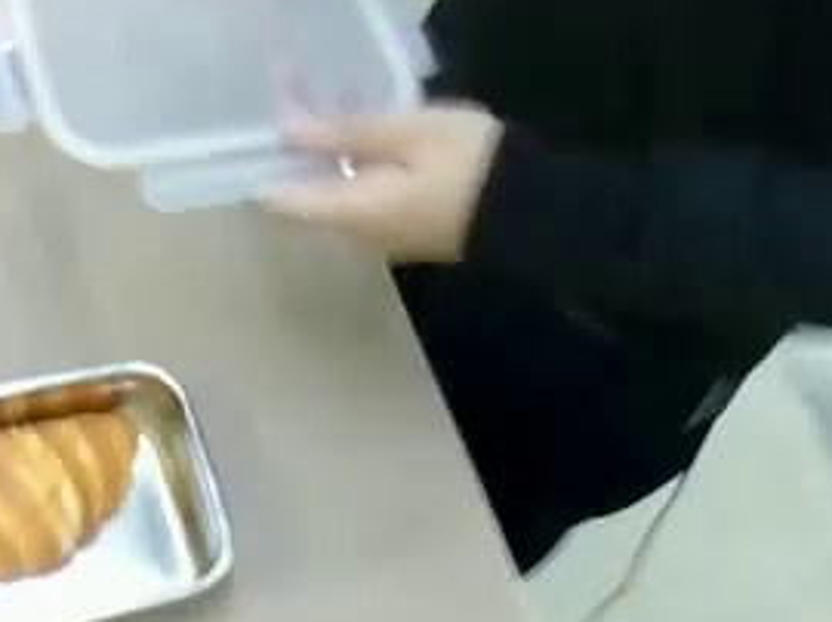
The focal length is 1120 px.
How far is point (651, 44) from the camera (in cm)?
51.1
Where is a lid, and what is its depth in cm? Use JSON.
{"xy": [174, 47], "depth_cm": 51.2}
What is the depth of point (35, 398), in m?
0.554
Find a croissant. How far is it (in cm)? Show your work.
Location: (29, 494)
Opposite edges: (0, 430), (26, 576)
Size in the image = sqrt((26 - 0)^2 + (576 - 430)^2) = 148 px
Actual size ≈ 7.3 cm
Depth = focal length * actual size / size in the image = 1120 * 7.3 / 148 = 55.2 cm
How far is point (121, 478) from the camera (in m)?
0.572
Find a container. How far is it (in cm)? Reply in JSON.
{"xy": [158, 549], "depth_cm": 58.1}
